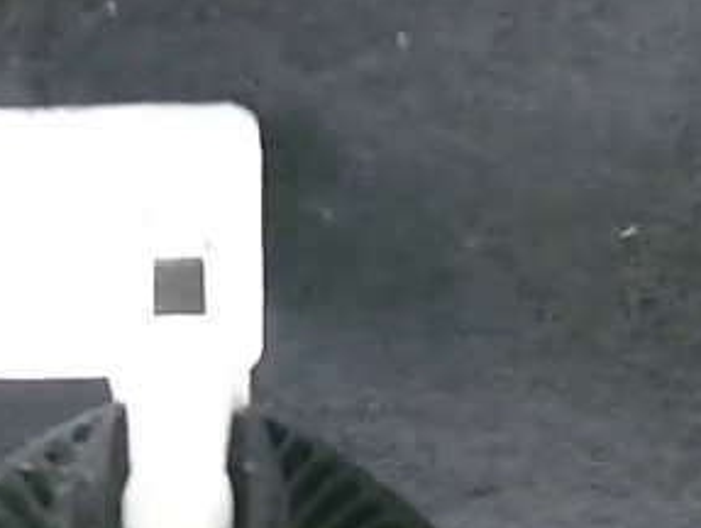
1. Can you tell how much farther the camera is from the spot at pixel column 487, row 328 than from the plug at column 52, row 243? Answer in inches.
0.9
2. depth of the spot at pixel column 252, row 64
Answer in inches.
5.0
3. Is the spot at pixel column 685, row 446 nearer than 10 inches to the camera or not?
yes
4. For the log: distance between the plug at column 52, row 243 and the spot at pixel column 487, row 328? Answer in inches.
2.3
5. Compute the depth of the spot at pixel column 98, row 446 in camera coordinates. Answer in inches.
4.7
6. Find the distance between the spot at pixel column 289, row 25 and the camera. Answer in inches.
4.9
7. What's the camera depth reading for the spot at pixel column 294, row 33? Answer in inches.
4.9
